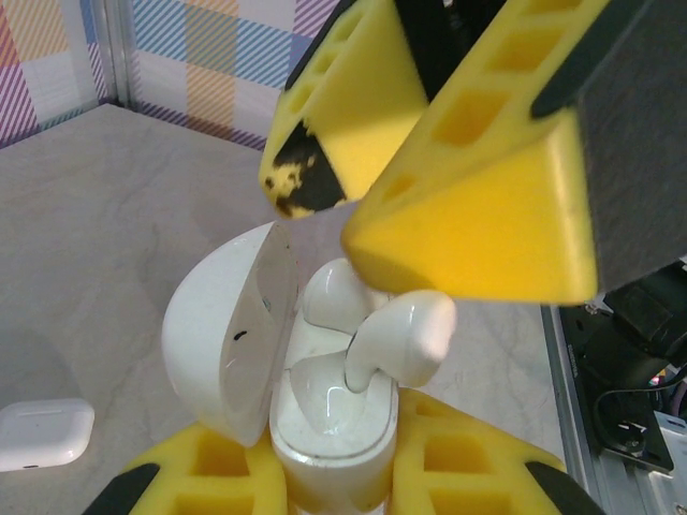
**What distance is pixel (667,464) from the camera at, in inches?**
About 14 inches.

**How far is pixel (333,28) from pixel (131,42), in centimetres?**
About 73 centimetres.

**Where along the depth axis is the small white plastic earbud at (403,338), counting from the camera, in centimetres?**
About 6 centimetres.

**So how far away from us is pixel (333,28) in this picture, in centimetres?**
About 12 centimetres.

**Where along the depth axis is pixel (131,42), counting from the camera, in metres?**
About 0.69 metres.

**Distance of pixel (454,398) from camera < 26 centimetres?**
No.

